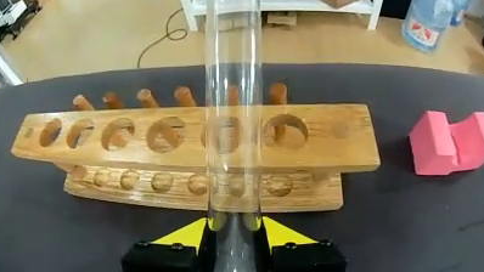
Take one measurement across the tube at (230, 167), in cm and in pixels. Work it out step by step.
Real span ≈ 2.1 cm
Edge pixels: (207, 167), (259, 167)
Span in the image = 259 - 207 = 52 px
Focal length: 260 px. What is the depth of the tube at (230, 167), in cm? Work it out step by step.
Distance = focal length * real span / span in the image = 260 * 2.1 / 52 = 10.5 cm
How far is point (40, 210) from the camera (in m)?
0.195
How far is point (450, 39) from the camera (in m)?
1.320
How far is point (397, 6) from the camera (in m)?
1.359
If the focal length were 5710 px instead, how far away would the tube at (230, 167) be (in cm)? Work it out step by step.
Distance = focal length * real span / span in the image = 5710 * 2.1 / 52 = 230.6 cm
